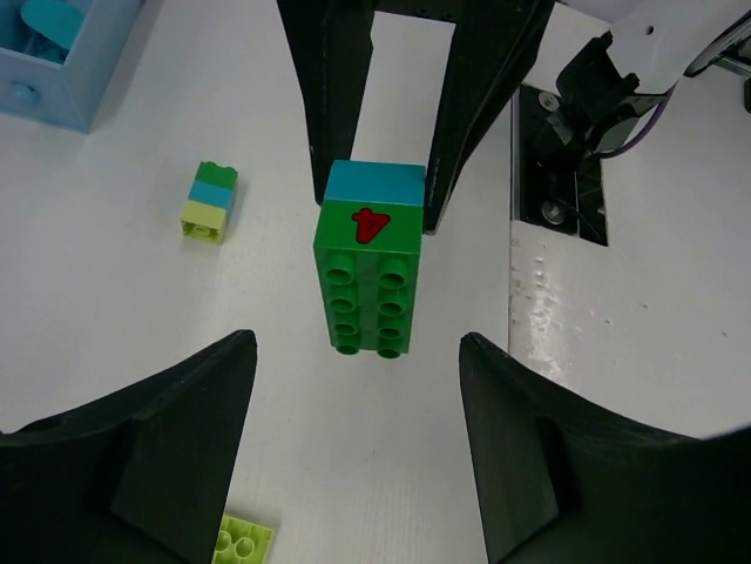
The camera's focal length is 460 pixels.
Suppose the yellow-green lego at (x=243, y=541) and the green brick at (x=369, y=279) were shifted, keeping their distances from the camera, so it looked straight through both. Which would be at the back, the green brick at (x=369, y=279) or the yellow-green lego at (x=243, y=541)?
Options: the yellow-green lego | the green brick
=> the yellow-green lego
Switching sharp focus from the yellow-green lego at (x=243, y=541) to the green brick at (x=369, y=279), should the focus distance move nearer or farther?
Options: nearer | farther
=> nearer
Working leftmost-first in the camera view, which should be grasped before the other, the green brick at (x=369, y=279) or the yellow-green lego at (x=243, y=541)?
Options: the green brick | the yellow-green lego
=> the yellow-green lego
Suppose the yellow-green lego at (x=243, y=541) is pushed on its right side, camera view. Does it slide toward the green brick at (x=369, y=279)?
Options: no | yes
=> no
